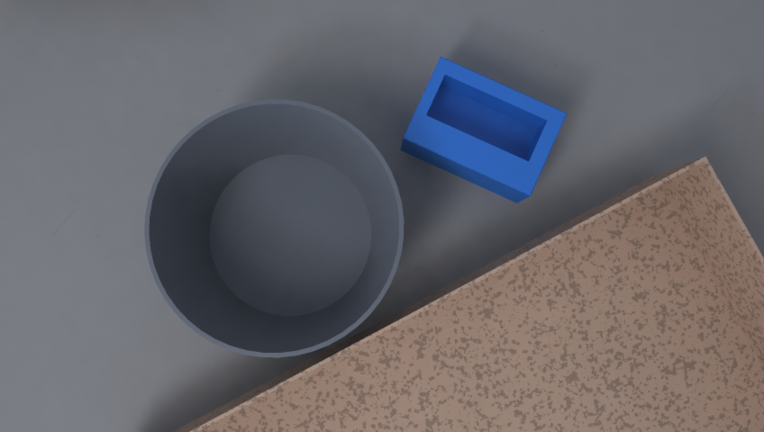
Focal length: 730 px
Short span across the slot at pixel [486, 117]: 2cm
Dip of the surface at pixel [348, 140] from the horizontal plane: 79°
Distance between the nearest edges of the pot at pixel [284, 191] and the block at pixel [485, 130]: 2cm
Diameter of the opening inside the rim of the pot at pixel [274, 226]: 11cm
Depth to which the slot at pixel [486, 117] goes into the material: 2cm
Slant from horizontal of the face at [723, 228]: 90°
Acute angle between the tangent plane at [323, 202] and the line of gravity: 90°
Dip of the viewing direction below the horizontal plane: 85°
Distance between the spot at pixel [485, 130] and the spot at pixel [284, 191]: 11cm
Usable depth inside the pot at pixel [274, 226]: 6cm
